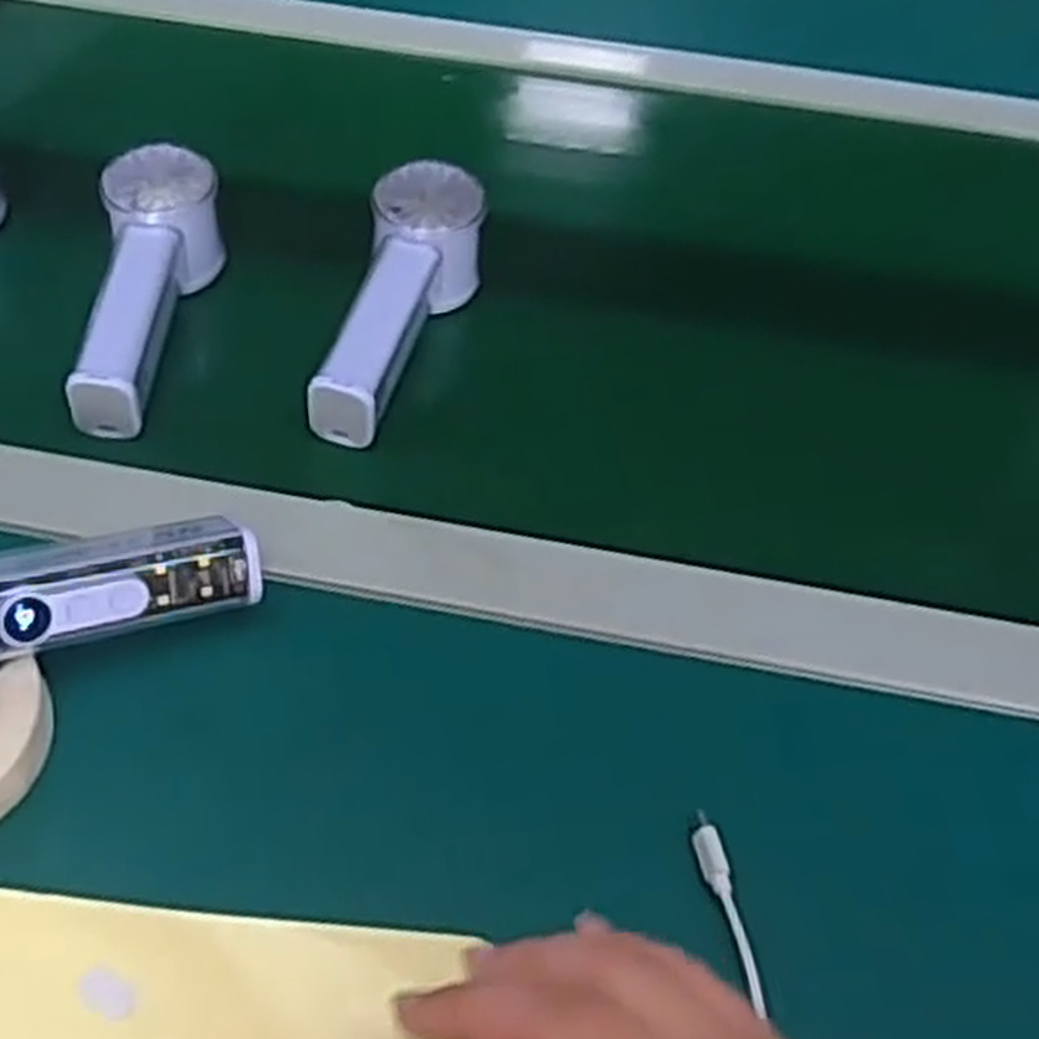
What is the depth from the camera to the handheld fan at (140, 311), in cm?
54.1
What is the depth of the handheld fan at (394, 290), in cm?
55.1
